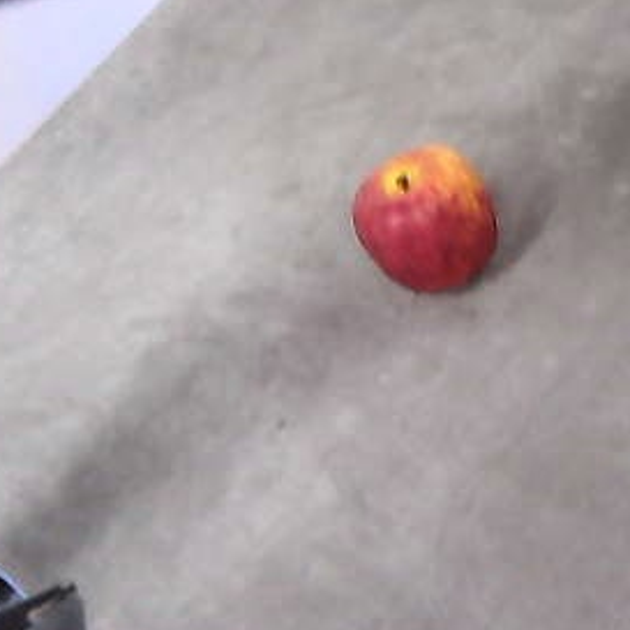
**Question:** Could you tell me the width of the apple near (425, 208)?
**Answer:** 69 mm

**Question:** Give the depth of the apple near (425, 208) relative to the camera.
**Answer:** 529 mm

